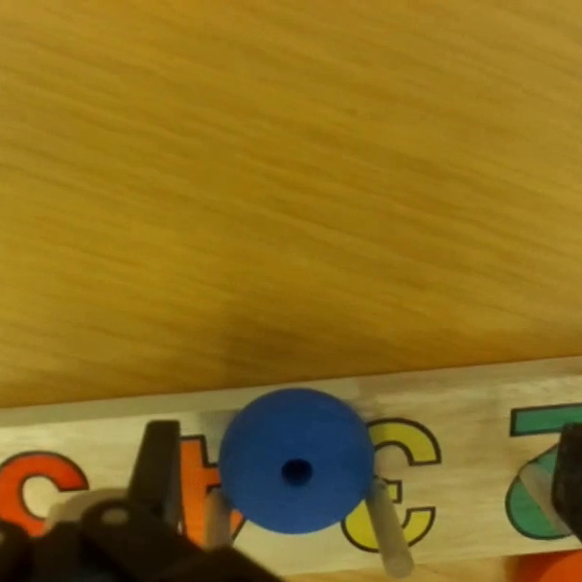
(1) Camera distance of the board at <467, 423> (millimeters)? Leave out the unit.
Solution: 181
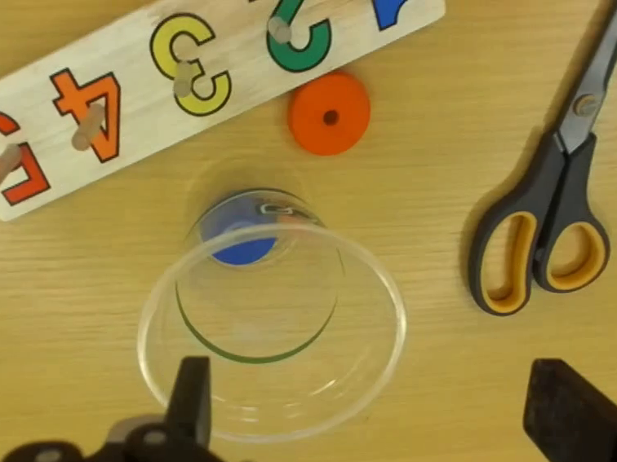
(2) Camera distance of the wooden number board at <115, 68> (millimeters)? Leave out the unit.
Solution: 246
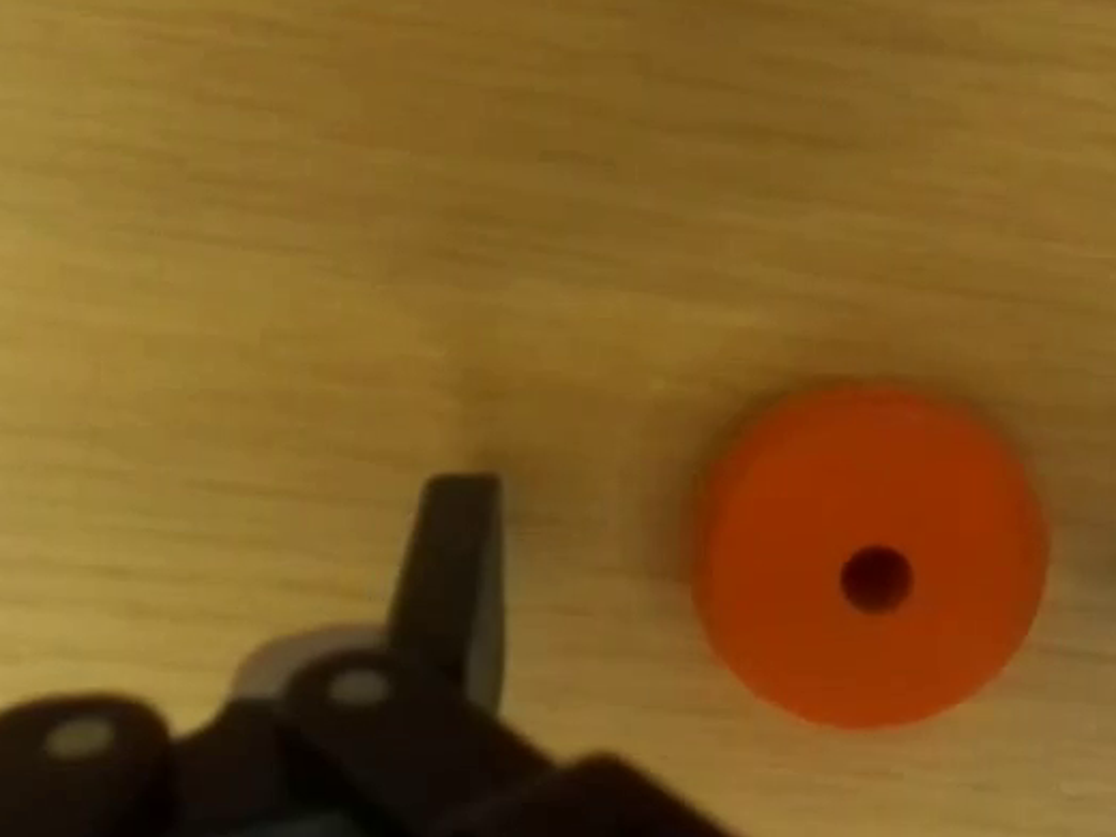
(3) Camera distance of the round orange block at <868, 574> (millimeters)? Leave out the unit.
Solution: 166
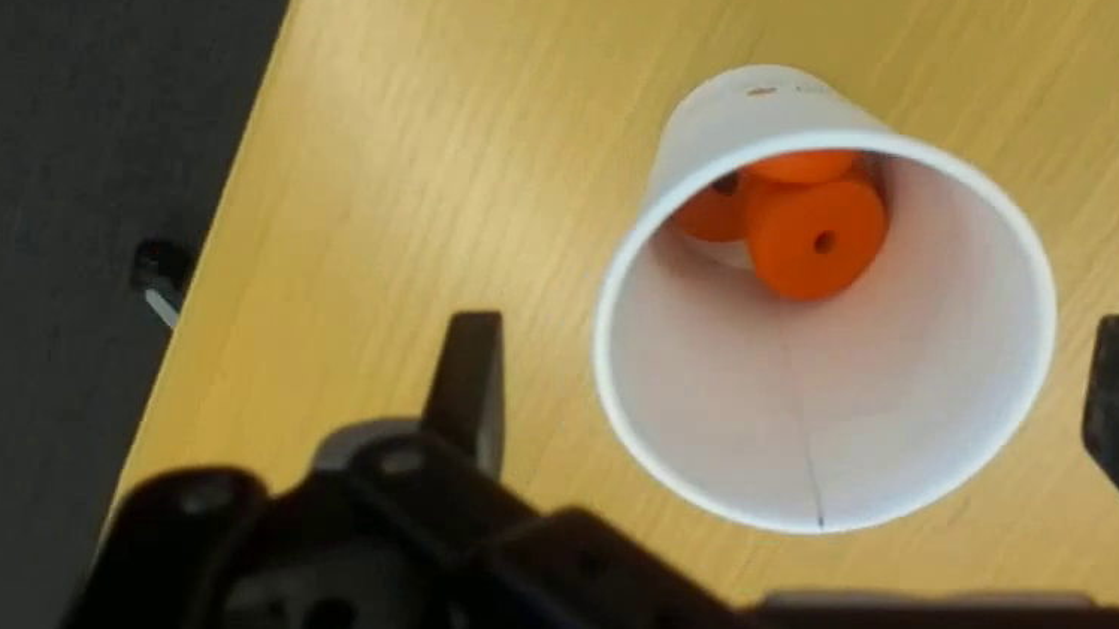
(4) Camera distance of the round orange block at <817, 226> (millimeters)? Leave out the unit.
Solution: 297
